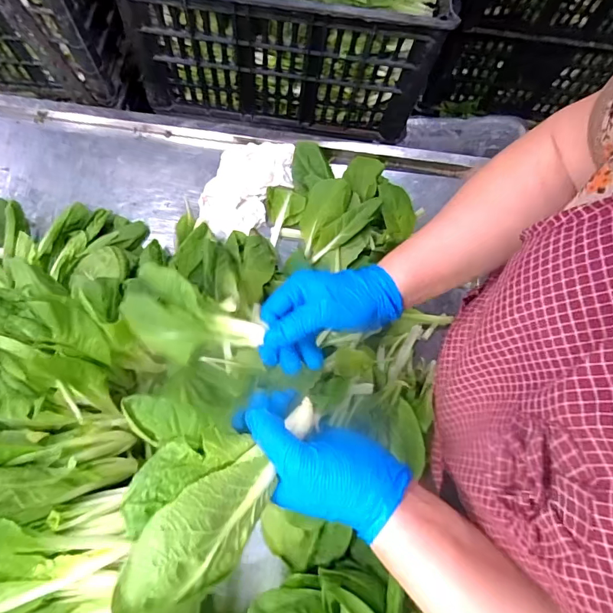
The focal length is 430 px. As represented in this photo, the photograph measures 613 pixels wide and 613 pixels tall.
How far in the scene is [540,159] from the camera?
372 mm

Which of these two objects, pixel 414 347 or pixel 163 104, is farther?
pixel 163 104

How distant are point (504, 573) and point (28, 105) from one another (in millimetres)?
791

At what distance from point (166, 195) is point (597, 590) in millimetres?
592

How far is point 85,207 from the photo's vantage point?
0.578 m

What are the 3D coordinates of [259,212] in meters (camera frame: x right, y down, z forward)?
(-0.068, -0.136, 0.602)

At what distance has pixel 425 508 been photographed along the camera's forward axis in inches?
13.42

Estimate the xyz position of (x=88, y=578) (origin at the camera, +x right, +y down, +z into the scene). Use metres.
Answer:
(-0.186, 0.226, 0.386)

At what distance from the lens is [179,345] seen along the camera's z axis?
398 mm

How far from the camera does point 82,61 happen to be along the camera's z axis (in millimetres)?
671

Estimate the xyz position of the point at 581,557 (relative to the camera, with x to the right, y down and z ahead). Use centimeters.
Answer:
(13.5, 12.1, 23.2)

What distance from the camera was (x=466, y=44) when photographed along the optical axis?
3.249 ft

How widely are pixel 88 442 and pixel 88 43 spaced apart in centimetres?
61.5

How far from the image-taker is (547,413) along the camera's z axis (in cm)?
25.5

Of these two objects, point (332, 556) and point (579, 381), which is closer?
point (579, 381)

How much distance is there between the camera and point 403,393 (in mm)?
518

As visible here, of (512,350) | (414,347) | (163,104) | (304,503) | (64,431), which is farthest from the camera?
(163,104)

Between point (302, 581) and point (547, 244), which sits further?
point (302, 581)

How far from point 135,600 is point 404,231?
1.527 ft

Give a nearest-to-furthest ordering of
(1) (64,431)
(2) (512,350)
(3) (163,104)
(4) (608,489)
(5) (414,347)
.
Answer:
(4) (608,489) → (2) (512,350) → (1) (64,431) → (5) (414,347) → (3) (163,104)

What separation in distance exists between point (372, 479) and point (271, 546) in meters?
0.236

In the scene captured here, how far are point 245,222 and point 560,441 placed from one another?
46.1 centimetres

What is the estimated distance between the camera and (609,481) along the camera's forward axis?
225mm
